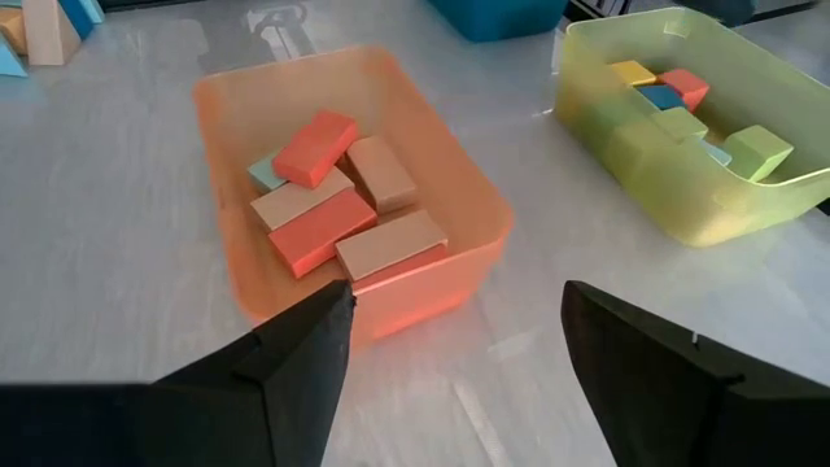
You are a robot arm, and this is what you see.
After exchanging the two side halves of this picture, would the left half contain the part of the orange tray located at (261,101)? Answer: no
If this photo were printed on thin paper and viewed from the front, which side would the orange tray located at (261,101) be on, right or left? Answer: left
